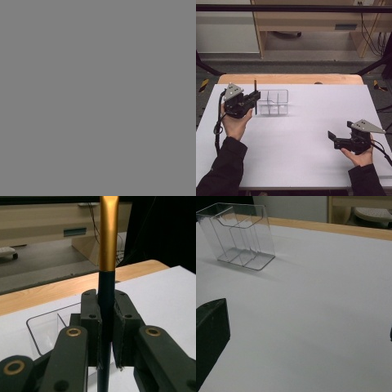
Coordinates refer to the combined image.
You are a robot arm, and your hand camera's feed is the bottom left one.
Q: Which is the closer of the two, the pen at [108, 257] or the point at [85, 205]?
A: the pen at [108, 257]
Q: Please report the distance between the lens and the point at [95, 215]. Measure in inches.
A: approximately 60.5 inches
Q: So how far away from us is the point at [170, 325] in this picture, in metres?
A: approximately 0.387 metres
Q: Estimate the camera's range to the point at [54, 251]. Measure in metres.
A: approximately 1.990 metres
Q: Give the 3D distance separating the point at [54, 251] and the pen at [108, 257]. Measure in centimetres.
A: approximately 202.9 centimetres
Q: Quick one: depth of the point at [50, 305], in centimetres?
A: approximately 38.7 centimetres
